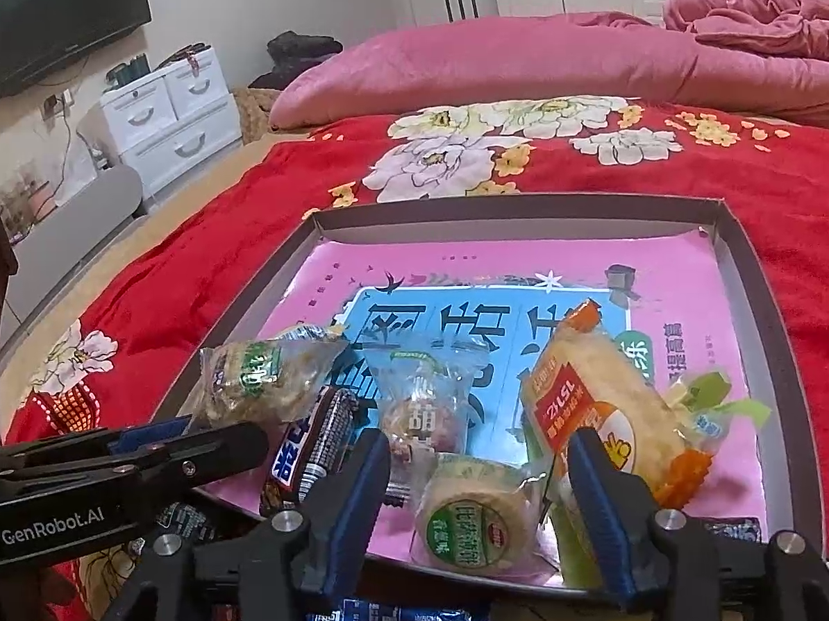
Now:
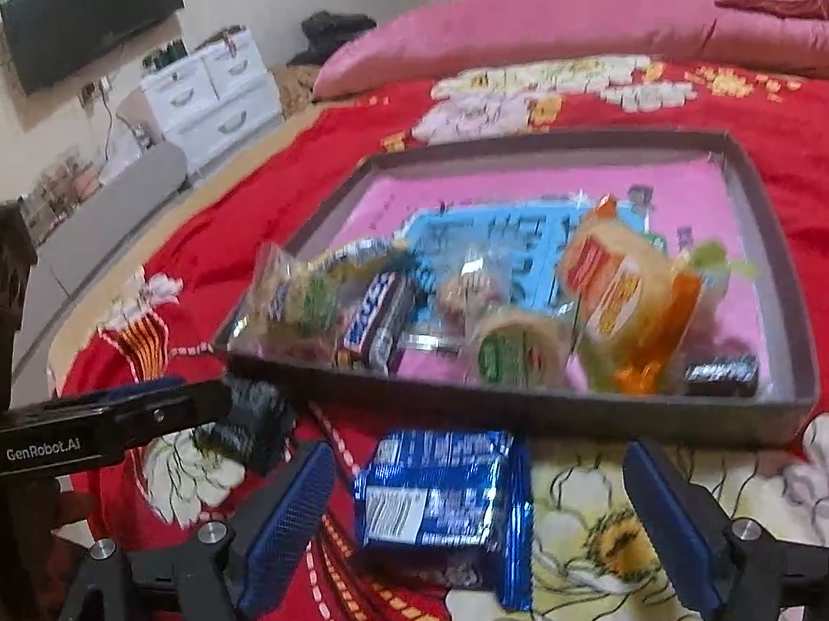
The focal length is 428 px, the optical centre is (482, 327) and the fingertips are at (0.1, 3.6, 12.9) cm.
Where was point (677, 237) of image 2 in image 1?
[665, 339]
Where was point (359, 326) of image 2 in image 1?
[288, 454]
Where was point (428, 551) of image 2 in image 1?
out of view
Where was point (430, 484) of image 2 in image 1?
out of view
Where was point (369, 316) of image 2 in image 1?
[299, 442]
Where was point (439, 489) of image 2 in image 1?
out of view
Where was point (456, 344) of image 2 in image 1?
[401, 491]
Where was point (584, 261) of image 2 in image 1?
[559, 396]
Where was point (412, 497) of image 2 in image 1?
out of view
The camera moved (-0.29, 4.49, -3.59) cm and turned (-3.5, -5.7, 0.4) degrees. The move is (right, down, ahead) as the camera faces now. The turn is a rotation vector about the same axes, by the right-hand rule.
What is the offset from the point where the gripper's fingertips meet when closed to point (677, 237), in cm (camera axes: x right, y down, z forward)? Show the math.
Match in image 1: (665, 339)
Lens distortion: too large to triangulate
Depth ≈ 22.5 cm
Right of the camera ≈ 11.3 cm
Down from the camera ≈ -5.2 cm
Offset = (right, down, depth) - fingertips = (11.3, -5.2, 22.5) - (0.1, 3.6, 12.9) = (11.2, -8.8, 9.6) cm
Between the fingers? no
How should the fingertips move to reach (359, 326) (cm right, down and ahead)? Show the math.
Match in image 1: (288, 454)
Lens distortion: too large to triangulate
Depth ≈ 21.2 cm
Right of the camera ≈ -6.3 cm
Down from the camera ≈ -0.1 cm
Offset = (right, down, depth) - fingertips = (-6.3, -0.1, 21.2) - (0.1, 3.6, 12.9) = (-6.4, -3.7, 8.3) cm
Between the fingers? no
